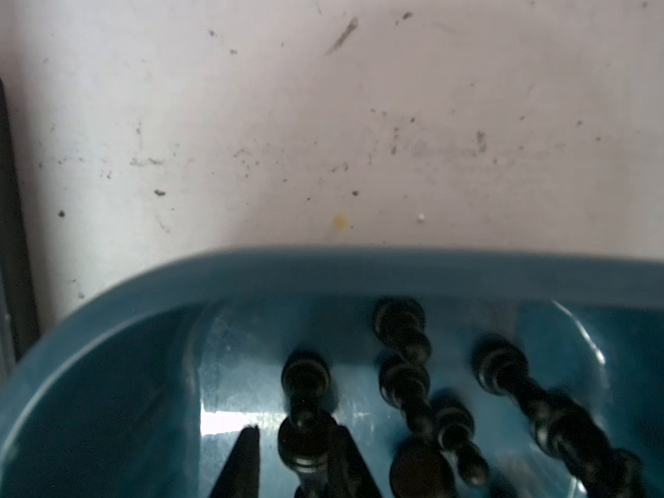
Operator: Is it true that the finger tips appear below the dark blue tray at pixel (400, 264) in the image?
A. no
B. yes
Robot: B.
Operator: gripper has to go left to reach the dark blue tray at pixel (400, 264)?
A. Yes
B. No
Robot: B.
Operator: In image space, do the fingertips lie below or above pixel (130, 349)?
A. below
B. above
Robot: A.
